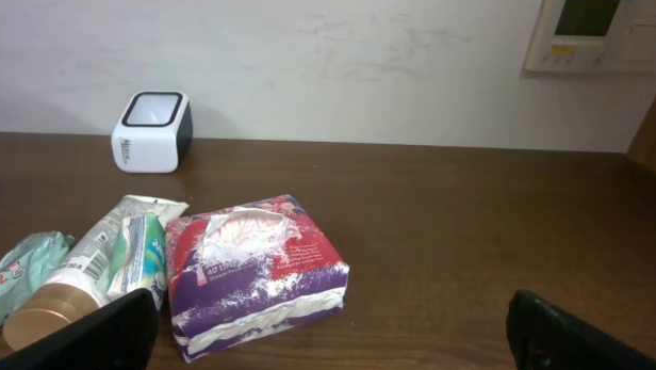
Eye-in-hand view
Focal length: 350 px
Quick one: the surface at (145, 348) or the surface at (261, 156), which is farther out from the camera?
the surface at (261, 156)

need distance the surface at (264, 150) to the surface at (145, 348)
~51 cm

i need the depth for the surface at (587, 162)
~61 cm

